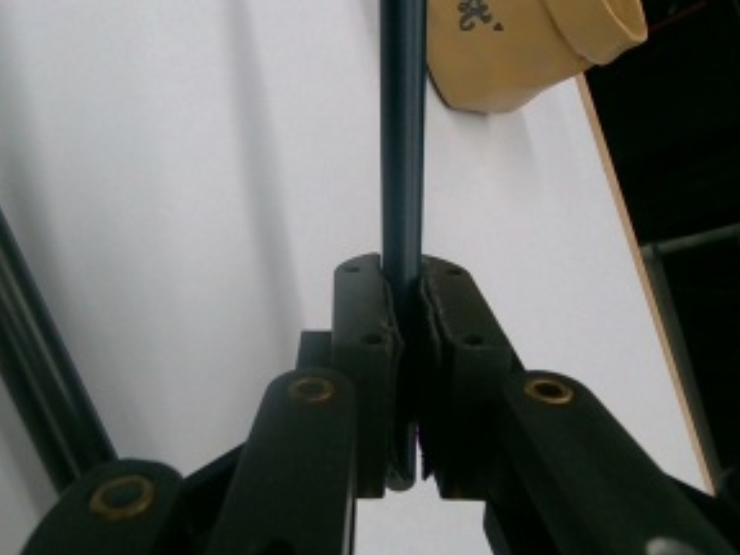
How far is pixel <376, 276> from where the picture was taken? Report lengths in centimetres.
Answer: 8.7 centimetres
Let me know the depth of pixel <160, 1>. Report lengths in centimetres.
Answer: 15.7 centimetres
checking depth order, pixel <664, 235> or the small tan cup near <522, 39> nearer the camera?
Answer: the small tan cup near <522, 39>
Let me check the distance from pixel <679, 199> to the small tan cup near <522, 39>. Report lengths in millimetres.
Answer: 1629 millimetres
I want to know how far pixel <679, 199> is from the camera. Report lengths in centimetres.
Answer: 162.6 centimetres
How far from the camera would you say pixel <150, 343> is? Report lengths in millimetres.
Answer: 128 millimetres
